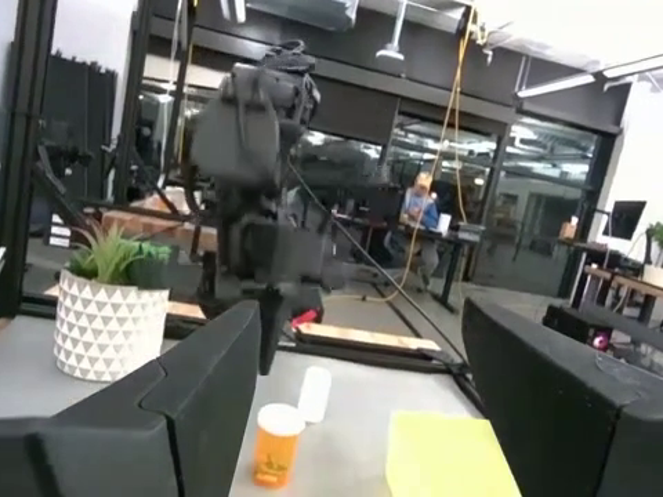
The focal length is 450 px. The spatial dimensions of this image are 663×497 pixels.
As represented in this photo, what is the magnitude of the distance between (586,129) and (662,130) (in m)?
0.729

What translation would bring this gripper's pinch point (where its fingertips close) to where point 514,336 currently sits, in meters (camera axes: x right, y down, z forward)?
(0.026, -0.001, -0.022)

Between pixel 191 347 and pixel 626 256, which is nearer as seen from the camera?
pixel 191 347

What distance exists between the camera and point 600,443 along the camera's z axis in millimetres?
65

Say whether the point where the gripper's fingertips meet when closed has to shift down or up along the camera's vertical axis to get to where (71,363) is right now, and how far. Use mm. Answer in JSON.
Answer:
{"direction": "down", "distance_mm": 120}

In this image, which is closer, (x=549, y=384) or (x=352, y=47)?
(x=549, y=384)

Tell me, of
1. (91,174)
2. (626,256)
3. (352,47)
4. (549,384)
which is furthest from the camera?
(352,47)

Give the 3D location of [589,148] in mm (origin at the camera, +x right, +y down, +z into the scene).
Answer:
(3001, -1168, 5213)

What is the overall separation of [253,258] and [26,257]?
0.533 meters

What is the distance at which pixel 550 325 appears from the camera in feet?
11.446

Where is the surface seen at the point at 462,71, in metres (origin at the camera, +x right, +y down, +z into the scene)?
(1.405, -1.914, 4.821)

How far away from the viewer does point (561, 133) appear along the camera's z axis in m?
5.120

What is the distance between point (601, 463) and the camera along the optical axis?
0.214 feet

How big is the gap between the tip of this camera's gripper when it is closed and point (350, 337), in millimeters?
718

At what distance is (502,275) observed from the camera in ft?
17.523

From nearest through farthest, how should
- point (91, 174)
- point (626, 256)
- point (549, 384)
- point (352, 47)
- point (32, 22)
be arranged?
point (549, 384)
point (32, 22)
point (91, 174)
point (626, 256)
point (352, 47)

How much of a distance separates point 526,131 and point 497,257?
1463 millimetres

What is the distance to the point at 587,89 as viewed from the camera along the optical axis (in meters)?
5.086

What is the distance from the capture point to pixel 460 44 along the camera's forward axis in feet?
15.243

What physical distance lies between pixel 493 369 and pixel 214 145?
243 mm

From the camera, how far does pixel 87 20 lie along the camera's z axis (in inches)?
135.90

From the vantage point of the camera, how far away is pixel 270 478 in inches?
16.65

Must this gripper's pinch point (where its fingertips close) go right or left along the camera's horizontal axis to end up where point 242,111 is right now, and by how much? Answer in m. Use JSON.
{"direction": "left", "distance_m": 0.067}

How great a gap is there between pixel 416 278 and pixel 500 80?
235.5 cm

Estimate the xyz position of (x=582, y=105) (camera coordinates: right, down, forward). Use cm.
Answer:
(286.4, -163.5, 510.5)

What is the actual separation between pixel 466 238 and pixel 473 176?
845 mm

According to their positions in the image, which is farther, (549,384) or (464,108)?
(464,108)
